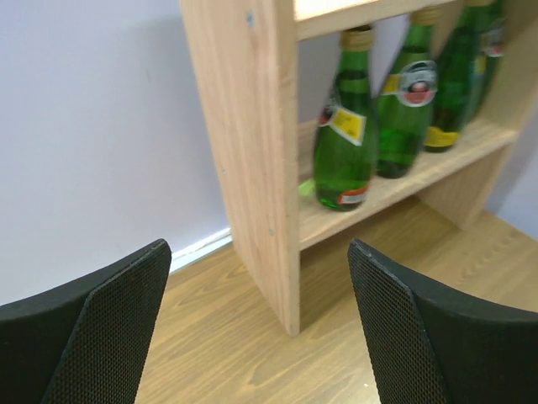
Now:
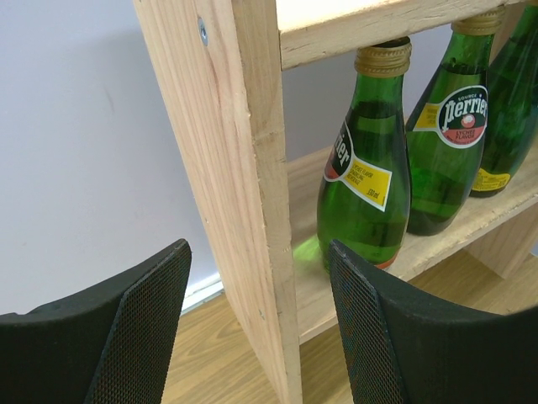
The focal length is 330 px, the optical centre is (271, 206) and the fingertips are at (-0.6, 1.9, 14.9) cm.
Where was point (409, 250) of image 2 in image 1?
[381, 188]
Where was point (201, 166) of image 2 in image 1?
[227, 118]
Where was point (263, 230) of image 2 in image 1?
[280, 148]
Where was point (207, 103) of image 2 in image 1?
[244, 65]
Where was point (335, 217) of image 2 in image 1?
[325, 157]
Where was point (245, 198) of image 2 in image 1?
[268, 128]
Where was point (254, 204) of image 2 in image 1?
[275, 131]
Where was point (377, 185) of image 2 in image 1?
[353, 127]
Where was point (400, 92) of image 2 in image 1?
[369, 62]
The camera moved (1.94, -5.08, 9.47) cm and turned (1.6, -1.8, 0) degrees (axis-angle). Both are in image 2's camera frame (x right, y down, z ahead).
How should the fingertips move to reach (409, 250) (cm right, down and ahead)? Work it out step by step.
In image 1: (381, 188)
Lens distortion: small
Without the rotation = (381, 188) rotated by (-1.6, 1.8, 0) degrees = (393, 197)
Parallax in y = 197 - 250 = -53 px
Pixels from centre = 197 - 206 = -9 px
Depth = (focal length * move down - pixels from centre * move ahead) / parallax = (330 * (-5.08) - (-9) * 9.47) / (-53) = (-1676.4 - (-85.23)) / (-53) = -1591.17 / (-53) = 30.0 cm
Right of the camera ~ 12.7 cm
Down from the camera ~ 4.0 cm
Offset = (right, down, depth) - fingertips = (12.7, 4.0, 30.0) - (-0.6, 1.9, 14.9) = (13.3, 2.1, 15.1) cm
Between the fingers? no
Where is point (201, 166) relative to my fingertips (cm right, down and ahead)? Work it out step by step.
In image 1: (227, 118)
Lens distortion: small
Without the rotation = (227, 118) rotated by (-1.6, 1.8, 0) degrees = (238, 128)
Parallax in y = 128 - 166 = -38 px
Pixels from centre = 128 - 206 = -78 px
Depth = (focal length * move down - pixels from centre * move ahead) / parallax = (330 * (-5.08) - (-78) * 9.47) / (-38) = (-1676.4 - (-738.66)) / (-38) = -937.74 / (-38) = 24.7 cm
Right of the camera = (x - centre x) * depth / focal length = (201 - 271) * 24.7 / 330 = -5.2 cm
Down from the camera = (y - centre y) * depth / focal length = (166 - 206) * 24.7 / 330 = -3.0 cm
Offset = (right, down, depth) - fingertips = (-5.2, -3.0, 24.7) - (-0.6, 1.9, 14.9) = (-4.6, -4.9, 9.8) cm
Between the fingers? no
